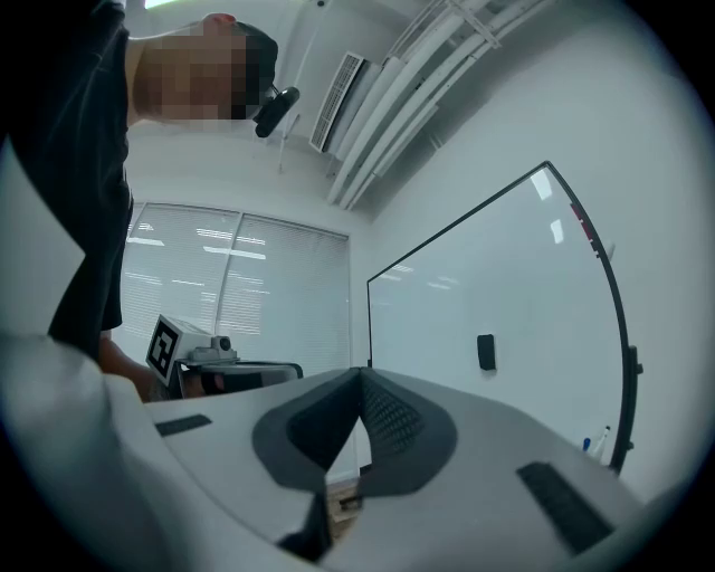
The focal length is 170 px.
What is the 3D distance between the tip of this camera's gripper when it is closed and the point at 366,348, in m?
1.527

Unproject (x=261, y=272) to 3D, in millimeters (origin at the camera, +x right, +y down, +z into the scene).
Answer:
(-829, -120, 1315)

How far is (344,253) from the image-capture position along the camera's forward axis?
173.4cm

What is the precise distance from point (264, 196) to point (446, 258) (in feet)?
5.855

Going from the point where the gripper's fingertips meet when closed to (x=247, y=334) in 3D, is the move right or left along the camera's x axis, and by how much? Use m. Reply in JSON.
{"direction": "left", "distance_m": 0.861}

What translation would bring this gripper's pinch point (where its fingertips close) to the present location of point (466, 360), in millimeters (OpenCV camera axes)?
(403, 222, 426)

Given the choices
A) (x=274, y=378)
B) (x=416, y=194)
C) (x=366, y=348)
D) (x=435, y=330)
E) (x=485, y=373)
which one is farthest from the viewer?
(x=366, y=348)

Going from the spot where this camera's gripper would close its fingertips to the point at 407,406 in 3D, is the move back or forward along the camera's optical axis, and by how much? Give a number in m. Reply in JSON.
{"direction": "back", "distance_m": 0.035}

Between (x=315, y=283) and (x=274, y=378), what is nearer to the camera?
(x=274, y=378)

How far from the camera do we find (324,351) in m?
1.377

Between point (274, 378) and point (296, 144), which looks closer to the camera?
point (274, 378)

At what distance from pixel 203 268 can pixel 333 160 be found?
1.773 metres

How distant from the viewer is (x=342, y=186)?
5.606 feet

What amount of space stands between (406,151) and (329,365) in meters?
2.268

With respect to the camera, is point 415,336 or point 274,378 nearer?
point 274,378

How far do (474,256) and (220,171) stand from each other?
240.4 centimetres

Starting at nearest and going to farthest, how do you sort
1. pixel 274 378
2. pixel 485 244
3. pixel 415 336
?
1. pixel 274 378
2. pixel 485 244
3. pixel 415 336

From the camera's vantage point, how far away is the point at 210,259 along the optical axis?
1.127 meters

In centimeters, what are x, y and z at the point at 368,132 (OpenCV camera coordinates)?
(6.9, -122.7, 106.7)

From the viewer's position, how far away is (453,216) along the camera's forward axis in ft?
3.191

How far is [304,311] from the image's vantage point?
54.93 inches

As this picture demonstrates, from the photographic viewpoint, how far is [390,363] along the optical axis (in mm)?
937

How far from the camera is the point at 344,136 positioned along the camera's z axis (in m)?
1.173

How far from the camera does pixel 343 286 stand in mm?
1625

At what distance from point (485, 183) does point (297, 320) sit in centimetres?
164.4

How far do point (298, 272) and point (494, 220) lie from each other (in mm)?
1423

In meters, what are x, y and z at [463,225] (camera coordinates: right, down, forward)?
(0.430, -0.254, 0.614)
